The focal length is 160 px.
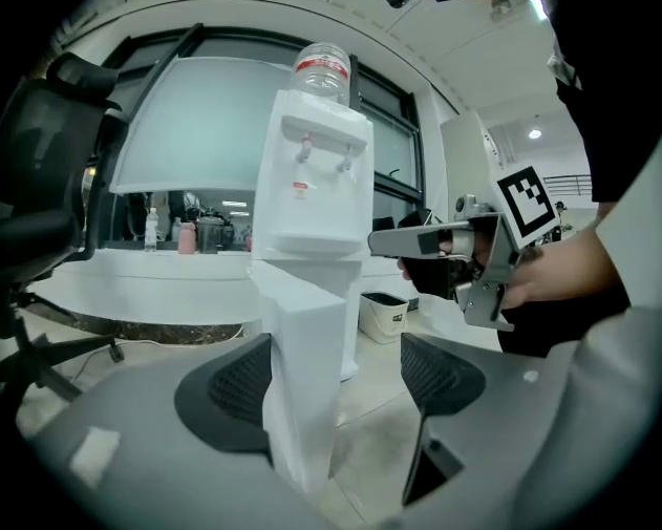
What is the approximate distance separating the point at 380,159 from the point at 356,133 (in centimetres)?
113.4

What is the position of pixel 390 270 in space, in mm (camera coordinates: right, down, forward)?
(367, 33, 935)

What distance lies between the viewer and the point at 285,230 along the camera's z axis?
0.346 m

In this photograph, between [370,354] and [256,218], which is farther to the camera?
[370,354]

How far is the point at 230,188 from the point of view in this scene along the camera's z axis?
2.576ft

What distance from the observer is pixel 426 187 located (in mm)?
1380

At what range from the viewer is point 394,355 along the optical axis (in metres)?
0.589

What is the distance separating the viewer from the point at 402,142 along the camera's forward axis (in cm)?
134.6

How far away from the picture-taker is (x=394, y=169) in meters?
1.322

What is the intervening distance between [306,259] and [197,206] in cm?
91.9

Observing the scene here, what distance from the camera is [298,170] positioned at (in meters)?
0.343

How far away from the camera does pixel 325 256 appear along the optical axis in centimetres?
36.3

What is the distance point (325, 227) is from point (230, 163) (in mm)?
879

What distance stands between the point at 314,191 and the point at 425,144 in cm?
181.0

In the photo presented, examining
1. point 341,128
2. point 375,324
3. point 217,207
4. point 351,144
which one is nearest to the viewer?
point 341,128

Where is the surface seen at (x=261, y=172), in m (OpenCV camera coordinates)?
(-0.145, -0.191, 0.287)

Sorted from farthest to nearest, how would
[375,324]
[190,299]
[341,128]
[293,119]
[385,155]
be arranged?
[385,155]
[375,324]
[190,299]
[341,128]
[293,119]

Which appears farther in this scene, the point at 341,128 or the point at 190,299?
the point at 190,299

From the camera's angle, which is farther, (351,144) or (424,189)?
(424,189)

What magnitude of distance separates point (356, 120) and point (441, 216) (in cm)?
129.5

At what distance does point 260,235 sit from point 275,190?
0.351ft

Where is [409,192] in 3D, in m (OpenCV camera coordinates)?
(0.752, -0.694, 1.343)

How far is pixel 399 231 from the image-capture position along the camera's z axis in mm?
145
